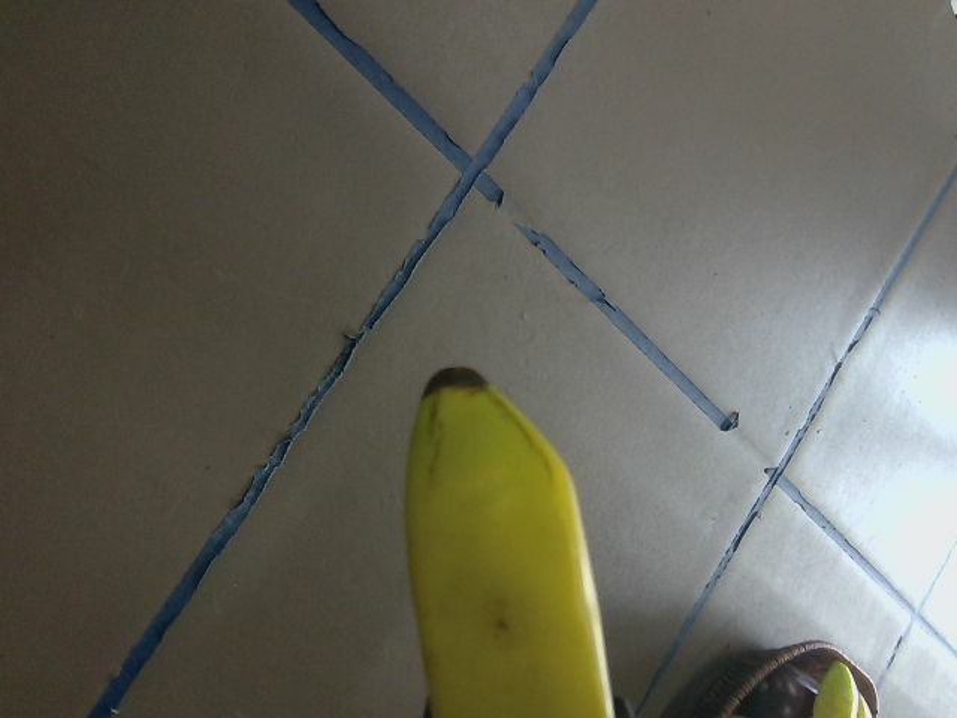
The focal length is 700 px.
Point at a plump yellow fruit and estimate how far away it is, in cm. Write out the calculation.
Position in the image: (503, 587)
Endpoints: (409, 559), (583, 536)
Size in pixels = sqrt((583 - 409)^2 + (559 - 536)^2) = 176 px
Actual size ≈ 3.3 cm
Distance = focal length * actual size / size in pixels = 700 * 3.3 / 176 = 13.1 cm
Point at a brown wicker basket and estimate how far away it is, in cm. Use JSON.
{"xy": [719, 688], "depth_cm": 58.9}
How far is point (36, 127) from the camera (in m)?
0.272
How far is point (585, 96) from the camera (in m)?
0.404
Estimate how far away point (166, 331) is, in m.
0.315
